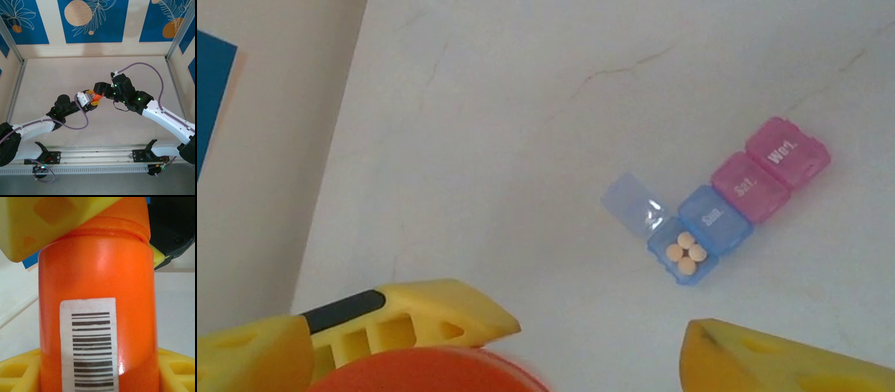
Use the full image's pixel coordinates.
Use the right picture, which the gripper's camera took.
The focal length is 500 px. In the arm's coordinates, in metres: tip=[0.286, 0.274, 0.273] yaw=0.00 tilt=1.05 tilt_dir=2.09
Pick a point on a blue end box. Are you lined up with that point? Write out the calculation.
Blue end box: pixel (710, 222)
Going straight down, the gripper lands at: (498, 343)
Gap right in the image ~ -0.029 m (as if seen from straight overhead; perspective puts the point's pixel right of the landing spot)
Gap up in the image ~ 0.079 m
Image right, in the arm's axes = (cos(yaw), sin(yaw)) = (cos(0.00), sin(0.00)) = (1.000, 0.000)
Image up, in the arm's axes = (-sin(yaw), cos(yaw)) = (0.000, 1.000)
Move = gap right * image right + gap up * image up = -0.029 * (1.000, 0.000) + 0.079 * (0.000, 1.000) = (-0.029, 0.079) m
New position = tip + move = (0.286, 0.274) + (-0.029, 0.079) = (0.257, 0.353) m
Length of the move = sqrt((-0.029)**2 + 0.079**2) = 0.084 m
Lined up (within 0.02 m)? 0.084 >= 0.02, so no
